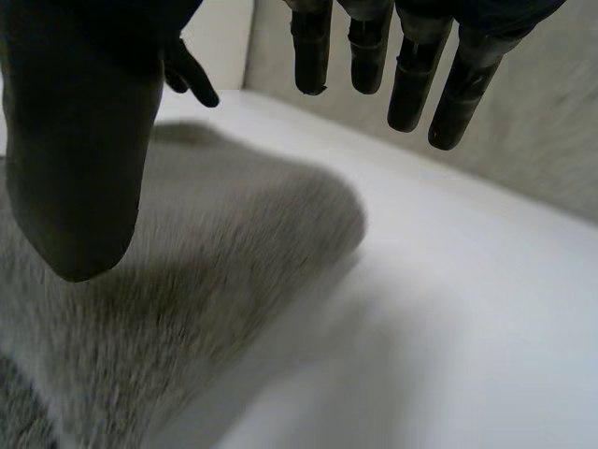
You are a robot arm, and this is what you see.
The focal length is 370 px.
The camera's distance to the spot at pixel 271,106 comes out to 826 mm.
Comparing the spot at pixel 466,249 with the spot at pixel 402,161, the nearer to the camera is the spot at pixel 466,249.
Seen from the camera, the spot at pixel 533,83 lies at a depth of 552 mm.
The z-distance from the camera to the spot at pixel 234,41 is 868 mm.
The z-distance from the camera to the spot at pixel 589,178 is 532 mm.
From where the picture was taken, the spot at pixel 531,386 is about 265 mm away.
